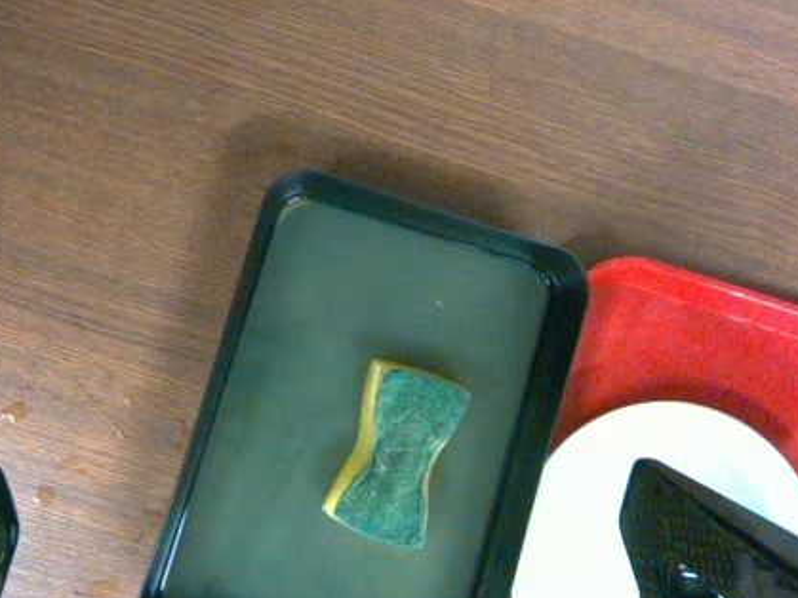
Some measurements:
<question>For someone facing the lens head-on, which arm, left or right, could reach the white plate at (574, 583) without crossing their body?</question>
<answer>left</answer>
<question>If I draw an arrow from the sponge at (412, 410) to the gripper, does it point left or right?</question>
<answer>left</answer>
